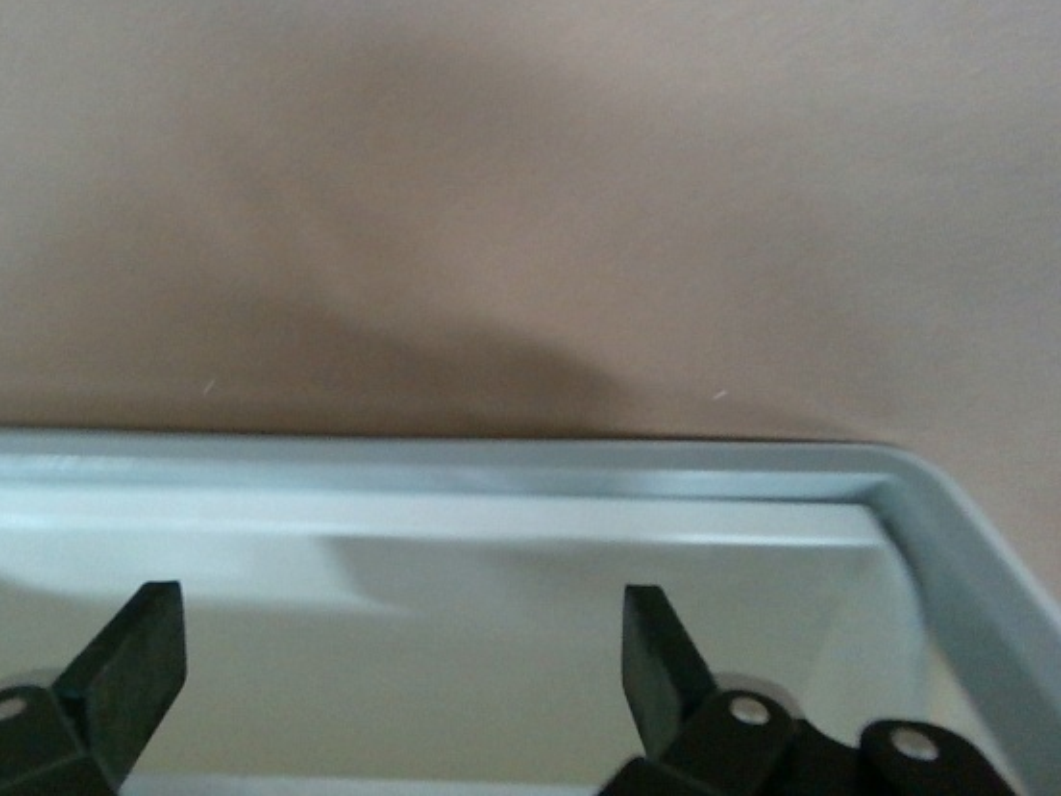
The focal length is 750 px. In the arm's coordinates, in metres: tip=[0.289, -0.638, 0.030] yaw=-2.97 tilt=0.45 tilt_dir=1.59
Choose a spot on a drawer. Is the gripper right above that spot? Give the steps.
Drawer: pixel (410, 489)
Spot straight below the gripper: (413, 568)
Offset right in the picture ≈ -0.001 m
Offset up in the picture ≈ 0.018 m
Picture right, in the arm's axes = (cos(yaw), sin(yaw)) = (cos(-2.97), sin(-2.97)) = (-0.985, -0.171)
Picture up, in the arm's axes = (-sin(yaw), cos(yaw)) = (0.171, -0.985)
Move = offset right × picture right + offset up × picture up = -0.001 × (-0.985, -0.171) + 0.018 × (0.171, -0.985) = (0.004, -0.018) m
New position = tip + move = (0.289, -0.638) + (0.004, -0.018) = (0.293, -0.656) m
Length of the move = √(0.004² + (-0.018)²) = 0.018 m
Lined up (within 0.02 m)? 0.018 < 0.02, so yes
